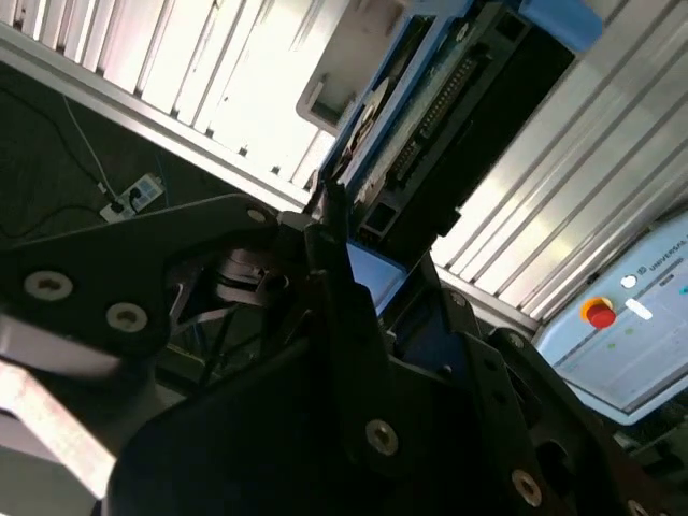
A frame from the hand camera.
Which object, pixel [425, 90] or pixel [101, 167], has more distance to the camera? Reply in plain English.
Between pixel [425, 90] and pixel [101, 167], the greater distance from the camera belongs to pixel [101, 167].
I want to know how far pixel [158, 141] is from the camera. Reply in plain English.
The scene depth at pixel [158, 141] is 458 millimeters.
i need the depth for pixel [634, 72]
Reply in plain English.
The image puts pixel [634, 72] at a depth of 417 millimeters.
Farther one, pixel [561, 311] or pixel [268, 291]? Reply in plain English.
Depth comparison of pixel [561, 311] and pixel [268, 291]: the farther is pixel [561, 311].
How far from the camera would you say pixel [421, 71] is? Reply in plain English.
Relative to the camera, pixel [421, 71] sits at a depth of 125 millimeters.
